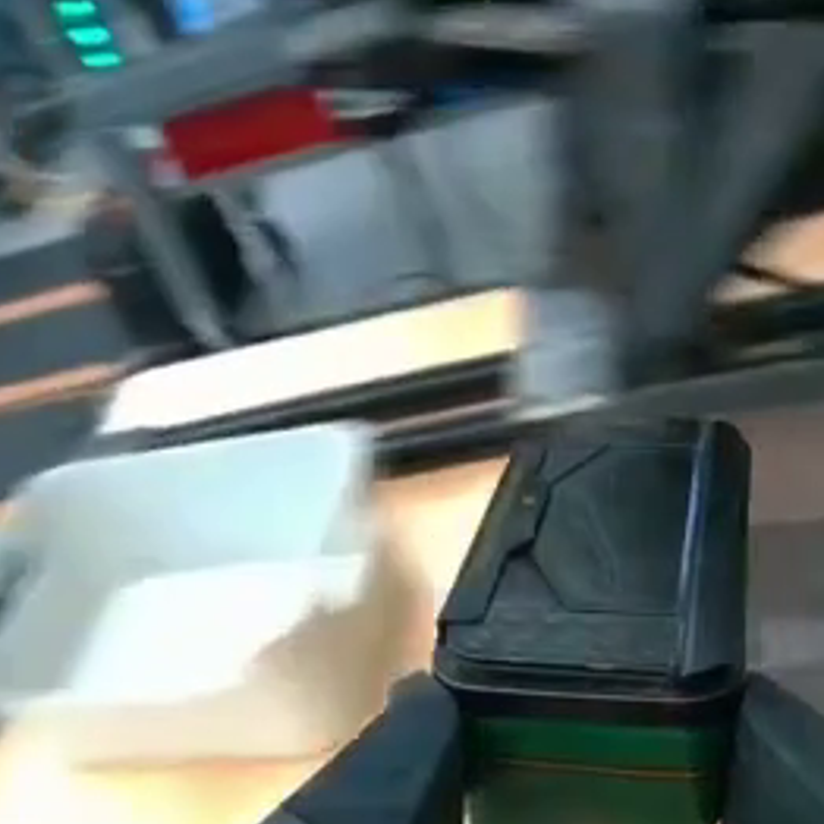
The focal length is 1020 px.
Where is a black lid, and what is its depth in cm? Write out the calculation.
Pixel: (592, 611)
Edges: (462, 565), (742, 572)
Size in pixels = sqrt((742 - 462)^2 + (572 - 565)^2) = 280 px
True size ≈ 2.9 cm
Distance = focal length * true size / size in pixels = 1020 * 2.9 / 280 = 10.6 cm
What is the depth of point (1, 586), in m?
0.497
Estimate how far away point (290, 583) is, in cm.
53.0
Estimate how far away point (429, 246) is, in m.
2.491
